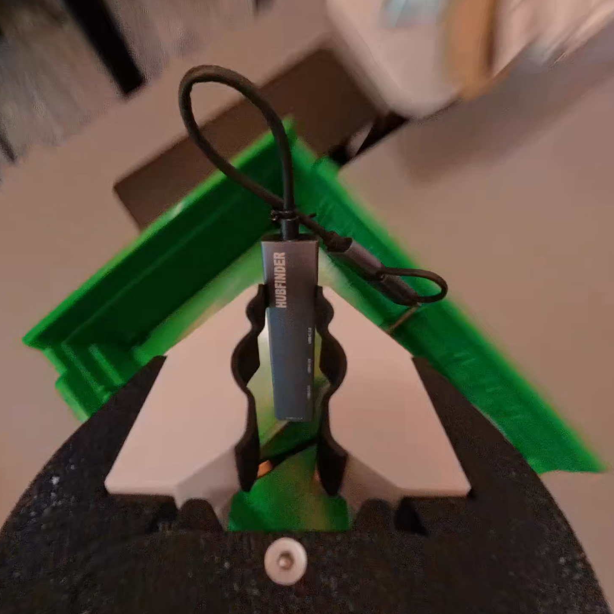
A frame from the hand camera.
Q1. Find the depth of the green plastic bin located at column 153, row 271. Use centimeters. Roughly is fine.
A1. Around 23 cm.

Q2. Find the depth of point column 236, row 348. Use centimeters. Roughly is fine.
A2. 10 cm from the camera.

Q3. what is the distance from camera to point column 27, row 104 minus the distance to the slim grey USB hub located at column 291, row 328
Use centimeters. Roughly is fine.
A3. by 97 cm

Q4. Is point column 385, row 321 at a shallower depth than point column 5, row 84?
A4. yes

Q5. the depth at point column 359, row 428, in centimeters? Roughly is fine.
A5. I'd estimate 7 cm.

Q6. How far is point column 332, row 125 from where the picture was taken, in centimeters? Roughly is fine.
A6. That's 34 cm.

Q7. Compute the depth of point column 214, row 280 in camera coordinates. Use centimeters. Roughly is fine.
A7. Close to 31 cm.

